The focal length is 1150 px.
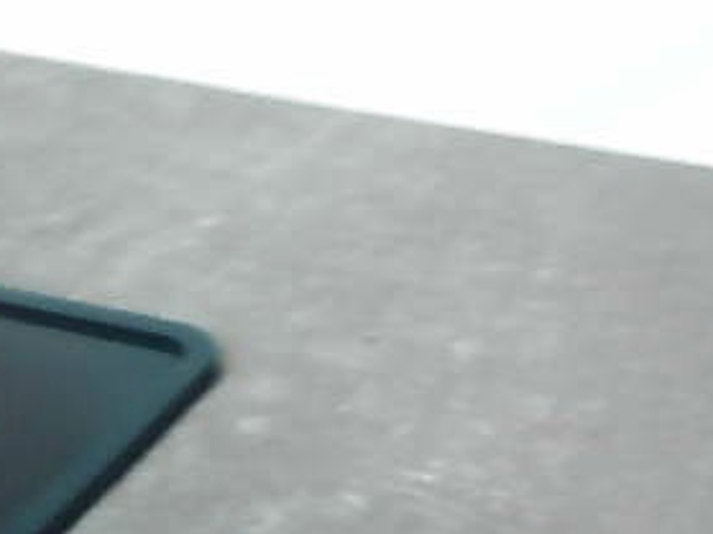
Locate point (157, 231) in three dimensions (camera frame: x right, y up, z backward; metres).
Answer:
(-0.094, 0.016, -0.575)

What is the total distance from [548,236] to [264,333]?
175 millimetres

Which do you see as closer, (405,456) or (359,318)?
(405,456)

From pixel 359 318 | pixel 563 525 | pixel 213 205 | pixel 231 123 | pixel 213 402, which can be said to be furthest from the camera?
pixel 231 123

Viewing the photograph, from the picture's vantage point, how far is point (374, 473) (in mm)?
393

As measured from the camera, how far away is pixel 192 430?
41.7 cm

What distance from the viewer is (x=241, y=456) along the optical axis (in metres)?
0.403

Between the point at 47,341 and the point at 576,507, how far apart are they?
8.51 inches

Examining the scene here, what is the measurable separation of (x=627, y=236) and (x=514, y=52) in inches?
6.63

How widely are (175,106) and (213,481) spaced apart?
0.403 meters

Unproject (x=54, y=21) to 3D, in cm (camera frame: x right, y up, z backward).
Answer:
(-19.1, 15.6, -80.7)

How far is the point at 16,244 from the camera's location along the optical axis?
0.554 meters

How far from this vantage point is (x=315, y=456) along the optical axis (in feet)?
1.319

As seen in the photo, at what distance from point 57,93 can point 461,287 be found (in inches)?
13.45

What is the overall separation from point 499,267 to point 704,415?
14.8 cm

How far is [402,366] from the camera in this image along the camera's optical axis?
1.518 feet

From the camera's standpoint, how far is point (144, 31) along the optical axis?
788 millimetres

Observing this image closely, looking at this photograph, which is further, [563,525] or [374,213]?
[374,213]

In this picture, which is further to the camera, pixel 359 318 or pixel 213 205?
pixel 213 205

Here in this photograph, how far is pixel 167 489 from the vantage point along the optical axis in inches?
15.10

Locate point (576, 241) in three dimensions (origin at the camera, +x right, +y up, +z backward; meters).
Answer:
(0.111, 0.014, -0.584)

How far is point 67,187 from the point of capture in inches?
24.34

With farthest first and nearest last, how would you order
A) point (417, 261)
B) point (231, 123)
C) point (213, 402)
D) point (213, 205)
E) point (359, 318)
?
point (231, 123) > point (213, 205) > point (417, 261) > point (359, 318) > point (213, 402)
